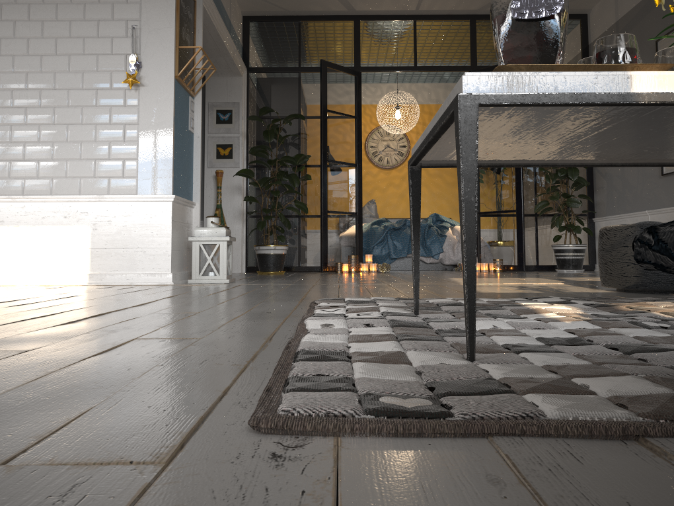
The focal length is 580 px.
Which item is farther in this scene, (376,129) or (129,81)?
(376,129)

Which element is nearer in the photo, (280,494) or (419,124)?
(280,494)

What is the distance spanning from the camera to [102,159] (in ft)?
12.7

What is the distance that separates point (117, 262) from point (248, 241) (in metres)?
2.83

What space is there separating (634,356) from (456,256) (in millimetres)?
6040

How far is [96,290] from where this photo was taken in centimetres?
326

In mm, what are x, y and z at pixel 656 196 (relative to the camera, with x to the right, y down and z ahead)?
(2939, -518, 5358)

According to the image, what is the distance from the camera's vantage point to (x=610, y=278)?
3001mm

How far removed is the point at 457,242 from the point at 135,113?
4388 millimetres

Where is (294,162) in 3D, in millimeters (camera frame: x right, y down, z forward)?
(-458, -972, 6224)

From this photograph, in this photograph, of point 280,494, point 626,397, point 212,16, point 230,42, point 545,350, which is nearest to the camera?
point 280,494

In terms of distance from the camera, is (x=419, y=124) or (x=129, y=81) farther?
(x=419, y=124)

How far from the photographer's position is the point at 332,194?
635cm

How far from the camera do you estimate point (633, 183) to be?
5.77 m

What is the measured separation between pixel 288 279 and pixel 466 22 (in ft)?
13.3

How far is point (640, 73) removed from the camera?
1.00 m

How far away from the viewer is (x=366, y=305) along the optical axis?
6.14 ft

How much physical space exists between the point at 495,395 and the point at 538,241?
6299 mm

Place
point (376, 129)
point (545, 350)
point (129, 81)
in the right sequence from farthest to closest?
point (376, 129) → point (129, 81) → point (545, 350)

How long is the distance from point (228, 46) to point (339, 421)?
5635 mm

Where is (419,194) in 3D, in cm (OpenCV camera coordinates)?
(24, -17, 168)

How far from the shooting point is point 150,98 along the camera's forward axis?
12.7ft

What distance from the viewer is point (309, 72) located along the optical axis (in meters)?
6.69
